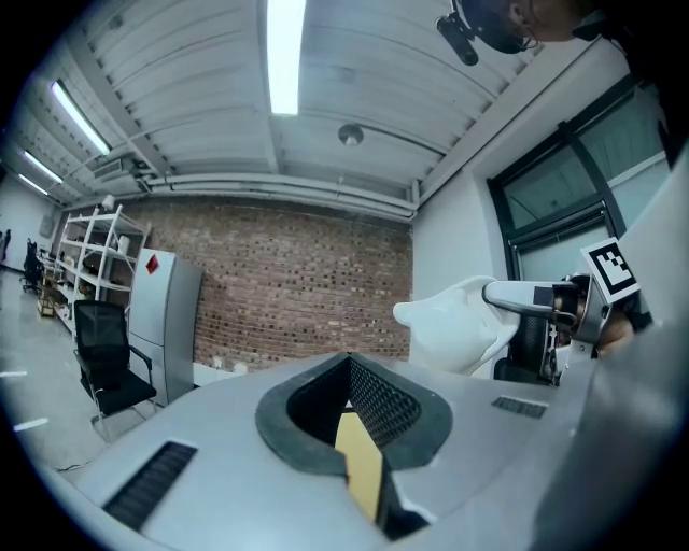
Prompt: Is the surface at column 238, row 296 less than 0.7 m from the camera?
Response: No.

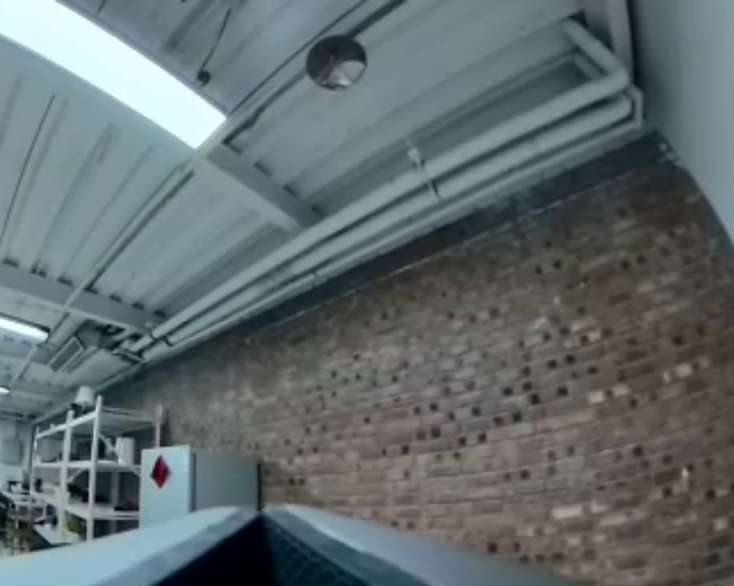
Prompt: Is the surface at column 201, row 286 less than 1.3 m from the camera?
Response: No.

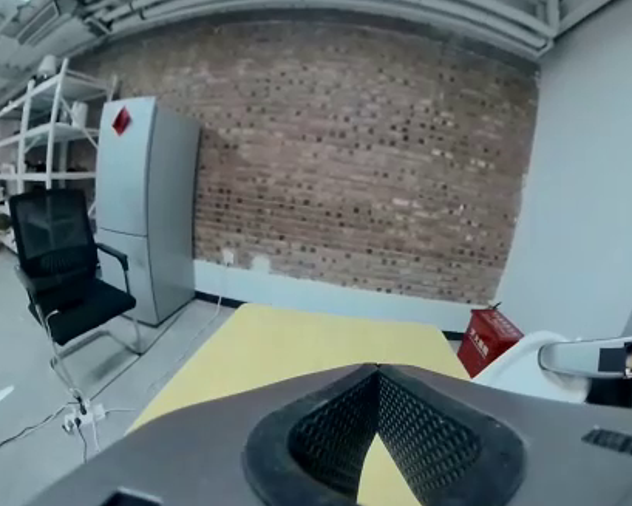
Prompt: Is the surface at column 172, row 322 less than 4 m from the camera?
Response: Yes.

